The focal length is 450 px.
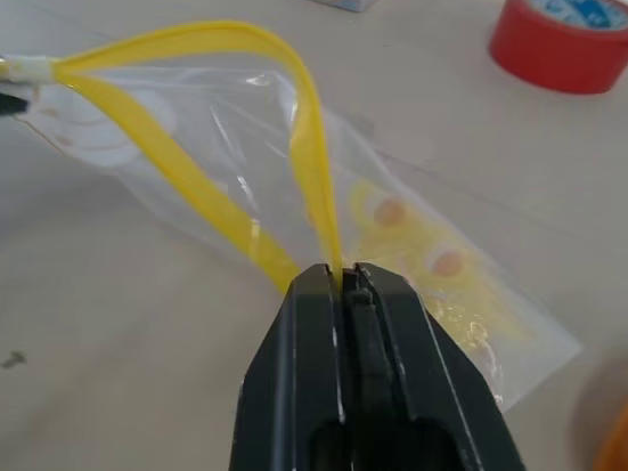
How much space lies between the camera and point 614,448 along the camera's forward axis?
0.568 ft

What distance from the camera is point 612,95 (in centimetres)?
36.8

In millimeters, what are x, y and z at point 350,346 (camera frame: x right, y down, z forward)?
(5, 17, 68)

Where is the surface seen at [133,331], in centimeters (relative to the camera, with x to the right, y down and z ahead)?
(-7.3, 3.9, 18.1)

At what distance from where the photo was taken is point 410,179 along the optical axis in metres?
0.265

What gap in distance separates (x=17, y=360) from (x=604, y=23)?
1.480ft

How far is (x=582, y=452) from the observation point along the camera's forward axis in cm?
17.3

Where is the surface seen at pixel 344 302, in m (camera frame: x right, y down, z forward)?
(0.005, 0.012, 0.078)

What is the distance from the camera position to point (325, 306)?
74 millimetres

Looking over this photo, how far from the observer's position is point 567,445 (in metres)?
0.174

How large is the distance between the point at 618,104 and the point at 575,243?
0.181 metres

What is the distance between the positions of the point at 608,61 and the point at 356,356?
0.381 meters

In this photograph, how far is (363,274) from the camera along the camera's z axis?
0.085 metres

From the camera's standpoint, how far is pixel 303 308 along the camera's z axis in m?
0.073

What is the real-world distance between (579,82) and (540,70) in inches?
1.20

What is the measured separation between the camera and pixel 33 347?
0.172 metres
